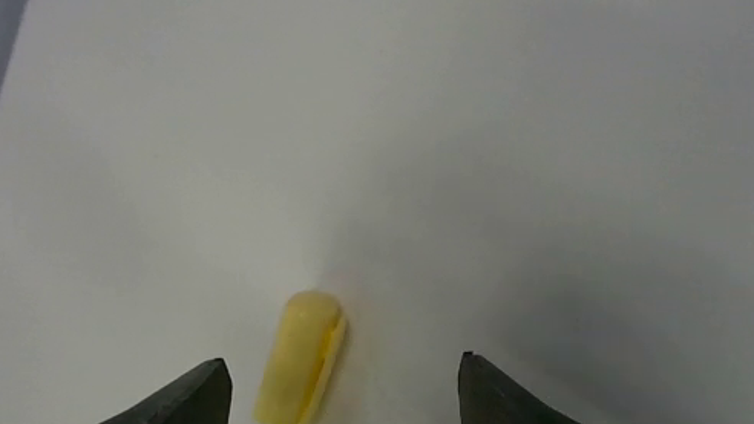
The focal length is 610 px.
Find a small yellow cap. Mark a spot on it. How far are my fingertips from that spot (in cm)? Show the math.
Where the fingertips would meet: pixel (343, 370), depth ≈ 14.9 cm
Small yellow cap: pixel (299, 362), depth ≈ 17.1 cm
Ahead = object depth - fingertip depth = 17.1 - 14.9 = 2.2 cm
Right of the fingertips ≈ -1.3 cm
Down from the fingertips ≈ 0.0 cm
Total distance = √(ahead² + right² + down²) = √(2.2² + (-1.3)² + 0.0²) = 2.6 cm
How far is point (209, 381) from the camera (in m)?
0.129
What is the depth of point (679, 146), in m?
0.127
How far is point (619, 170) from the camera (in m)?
0.134
